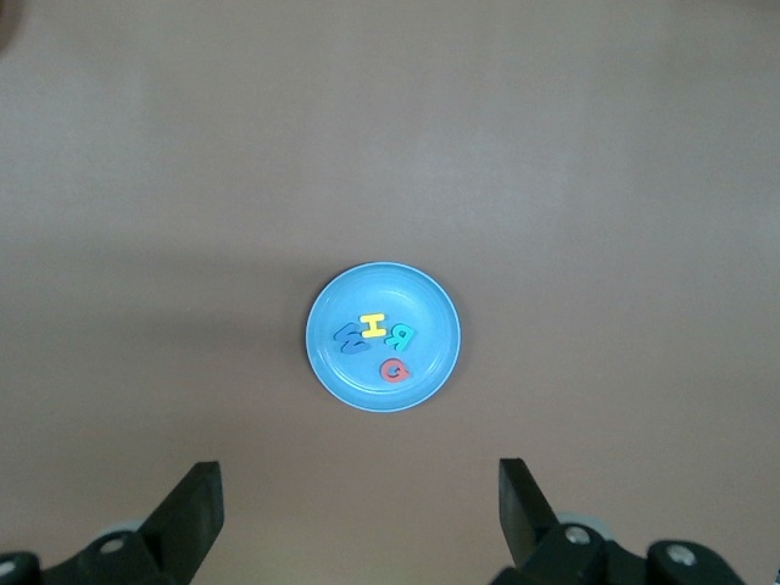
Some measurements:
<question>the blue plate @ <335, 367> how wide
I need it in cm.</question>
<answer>19.8cm.</answer>
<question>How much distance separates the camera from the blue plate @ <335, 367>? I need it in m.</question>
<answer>0.622m.</answer>
